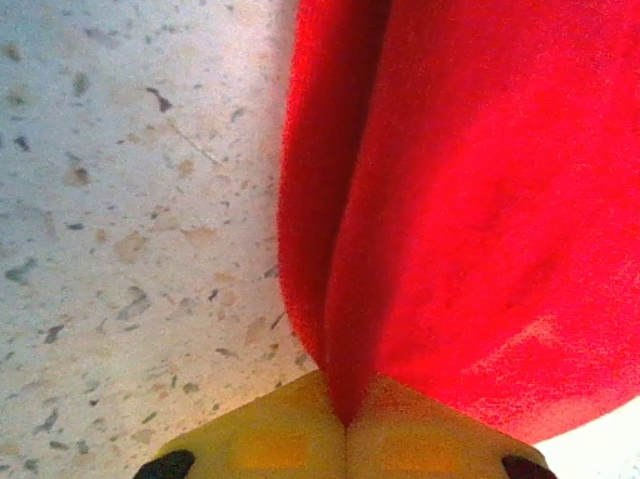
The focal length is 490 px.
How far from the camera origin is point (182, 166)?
6.1 cm

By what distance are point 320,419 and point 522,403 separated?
0.239 ft

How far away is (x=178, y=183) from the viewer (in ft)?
0.20

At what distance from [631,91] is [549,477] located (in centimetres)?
7.7

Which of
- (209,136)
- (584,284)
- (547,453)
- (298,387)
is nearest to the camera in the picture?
(209,136)

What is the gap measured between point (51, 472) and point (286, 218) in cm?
4.9

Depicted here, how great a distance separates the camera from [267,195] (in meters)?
0.07

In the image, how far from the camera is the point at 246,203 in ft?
0.23

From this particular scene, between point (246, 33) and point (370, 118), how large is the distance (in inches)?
0.84

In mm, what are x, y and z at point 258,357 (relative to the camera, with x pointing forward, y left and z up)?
(83, 10, -20)

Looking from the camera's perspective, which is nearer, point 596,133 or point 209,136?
point 209,136

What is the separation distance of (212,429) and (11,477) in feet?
0.09

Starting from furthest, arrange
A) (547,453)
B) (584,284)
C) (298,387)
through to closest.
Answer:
(547,453)
(584,284)
(298,387)

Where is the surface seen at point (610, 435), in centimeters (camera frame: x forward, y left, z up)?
(24.5, -14.9, -10.1)

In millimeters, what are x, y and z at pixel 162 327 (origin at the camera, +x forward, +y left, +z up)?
(70, 22, -12)

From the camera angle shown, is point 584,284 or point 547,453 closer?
point 584,284

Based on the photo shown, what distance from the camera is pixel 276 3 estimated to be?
0.191 ft

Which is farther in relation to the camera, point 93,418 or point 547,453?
point 547,453

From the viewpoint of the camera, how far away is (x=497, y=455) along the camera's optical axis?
0.06 meters

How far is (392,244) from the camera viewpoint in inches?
3.07

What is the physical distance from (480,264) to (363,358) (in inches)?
1.17

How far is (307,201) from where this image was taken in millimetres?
72

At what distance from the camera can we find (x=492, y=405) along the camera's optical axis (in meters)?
0.12
